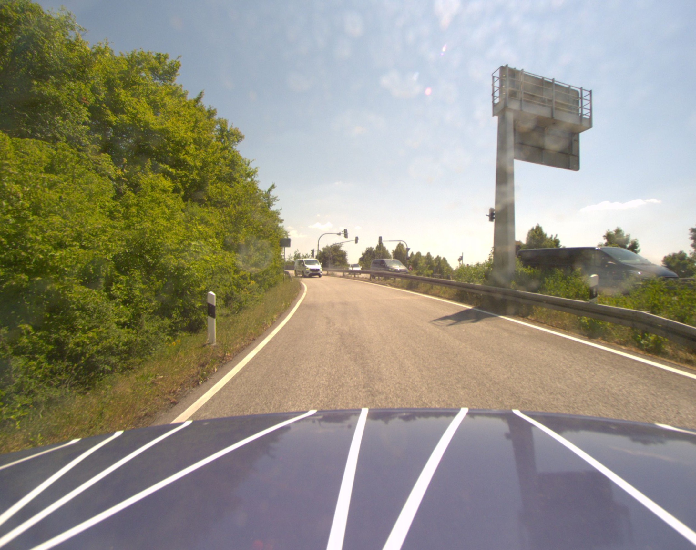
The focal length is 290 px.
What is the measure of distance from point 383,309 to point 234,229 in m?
6.34

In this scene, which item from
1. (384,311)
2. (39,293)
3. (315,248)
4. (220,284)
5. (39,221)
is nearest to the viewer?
(39,293)

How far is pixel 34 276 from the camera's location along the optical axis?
359cm

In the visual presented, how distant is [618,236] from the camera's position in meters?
36.5

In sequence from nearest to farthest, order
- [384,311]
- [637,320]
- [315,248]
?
[637,320], [384,311], [315,248]

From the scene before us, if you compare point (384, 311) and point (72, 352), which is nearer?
point (72, 352)

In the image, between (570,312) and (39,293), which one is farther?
(570,312)

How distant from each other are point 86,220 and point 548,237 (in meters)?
50.7

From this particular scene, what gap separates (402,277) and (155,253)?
1291cm

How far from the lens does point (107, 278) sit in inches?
208

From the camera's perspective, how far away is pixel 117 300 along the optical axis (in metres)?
5.24

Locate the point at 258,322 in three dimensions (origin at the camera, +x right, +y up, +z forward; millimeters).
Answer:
(-2201, -1176, 7591)

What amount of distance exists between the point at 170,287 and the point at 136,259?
84 centimetres

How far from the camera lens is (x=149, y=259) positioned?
21.4 feet

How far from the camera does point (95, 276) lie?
5.04m

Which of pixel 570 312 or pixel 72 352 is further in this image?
pixel 570 312

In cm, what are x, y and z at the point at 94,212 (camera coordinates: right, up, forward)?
(-375, 94, 459)

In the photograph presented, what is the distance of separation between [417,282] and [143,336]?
11.9 m

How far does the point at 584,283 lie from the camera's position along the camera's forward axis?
299 inches

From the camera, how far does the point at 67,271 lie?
3.94 meters

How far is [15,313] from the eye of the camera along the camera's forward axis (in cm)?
382

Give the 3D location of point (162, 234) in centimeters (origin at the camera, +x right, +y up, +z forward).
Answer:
(-344, 77, 571)

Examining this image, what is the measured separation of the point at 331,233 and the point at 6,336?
3800cm
